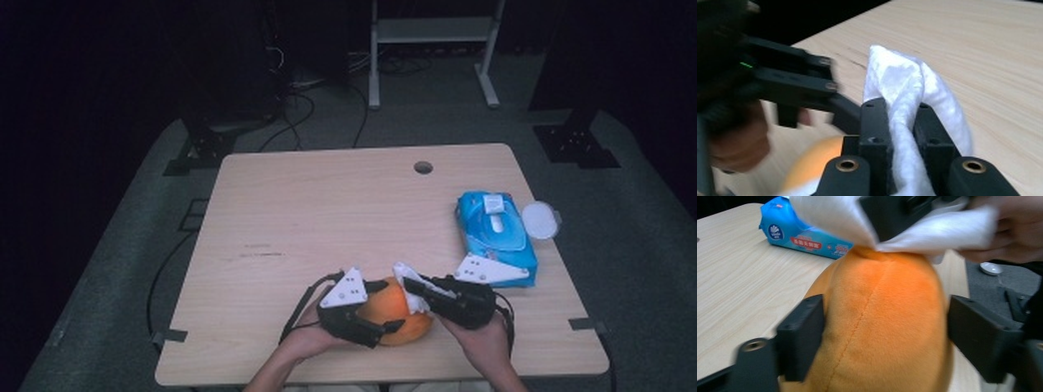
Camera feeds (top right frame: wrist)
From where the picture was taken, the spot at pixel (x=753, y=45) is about 169 mm away.
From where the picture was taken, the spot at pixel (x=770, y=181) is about 275 mm away.
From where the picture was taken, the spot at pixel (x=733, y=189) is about 274 mm away.
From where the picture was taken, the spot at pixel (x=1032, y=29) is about 429 mm away.
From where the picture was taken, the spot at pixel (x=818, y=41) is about 536 mm away.
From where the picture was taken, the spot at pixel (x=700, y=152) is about 125 mm away.
